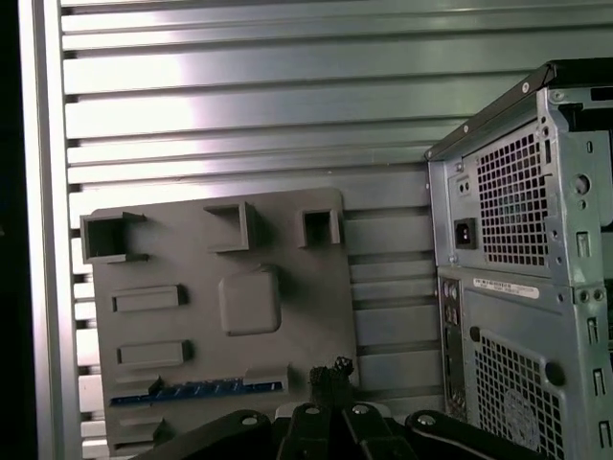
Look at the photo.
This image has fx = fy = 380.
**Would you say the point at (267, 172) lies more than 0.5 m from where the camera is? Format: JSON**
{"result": false}

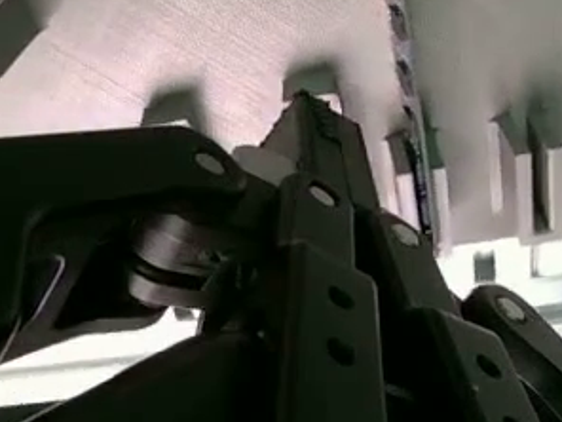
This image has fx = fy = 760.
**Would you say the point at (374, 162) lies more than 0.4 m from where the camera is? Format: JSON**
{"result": false}

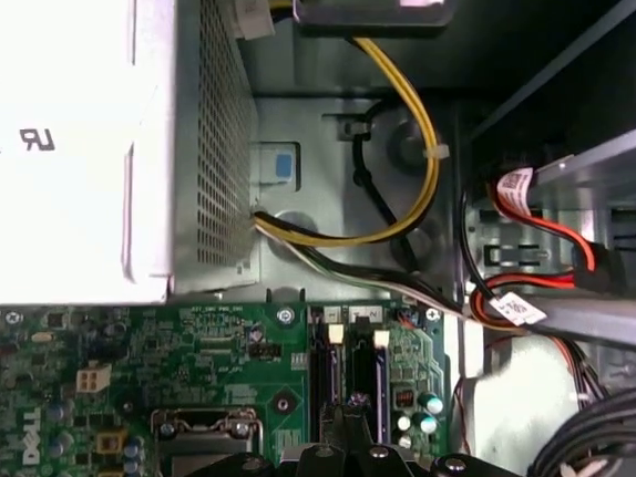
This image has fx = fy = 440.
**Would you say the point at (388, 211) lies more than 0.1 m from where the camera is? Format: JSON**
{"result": true}

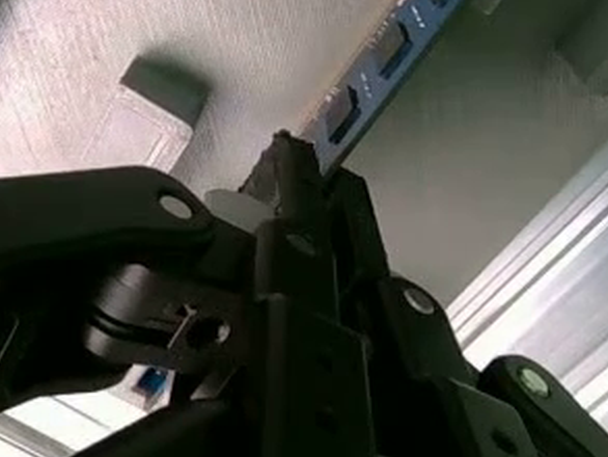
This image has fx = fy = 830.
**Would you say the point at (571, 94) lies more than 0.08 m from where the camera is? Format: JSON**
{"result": true}

